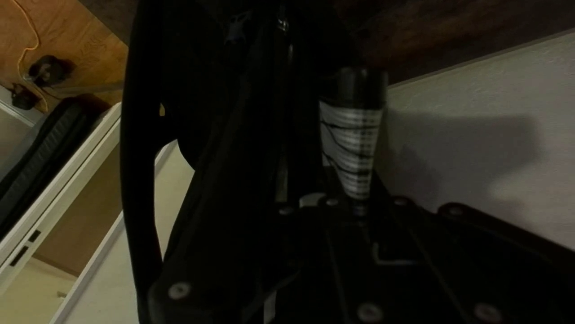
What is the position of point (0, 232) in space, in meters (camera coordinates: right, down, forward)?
(-1.491, 0.359, 1.703)

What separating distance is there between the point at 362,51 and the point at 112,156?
80.18 inches

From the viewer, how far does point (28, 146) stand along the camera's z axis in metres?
1.93

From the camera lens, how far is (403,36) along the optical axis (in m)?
0.41

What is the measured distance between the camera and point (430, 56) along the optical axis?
0.42m

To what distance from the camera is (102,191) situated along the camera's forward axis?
1.97 metres

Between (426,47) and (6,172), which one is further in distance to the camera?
(6,172)

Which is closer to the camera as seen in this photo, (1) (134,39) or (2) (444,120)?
(1) (134,39)

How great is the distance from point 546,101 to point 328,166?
0.31 m

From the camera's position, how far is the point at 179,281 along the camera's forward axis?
0.279ft

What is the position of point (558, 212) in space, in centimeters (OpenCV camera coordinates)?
(23.3, 4.3, 28.7)

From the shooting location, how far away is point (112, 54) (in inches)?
70.76

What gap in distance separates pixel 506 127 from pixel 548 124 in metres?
0.04

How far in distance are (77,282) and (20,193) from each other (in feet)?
4.72

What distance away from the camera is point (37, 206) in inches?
67.45

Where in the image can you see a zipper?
[283,24]

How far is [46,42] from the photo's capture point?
73.20 inches
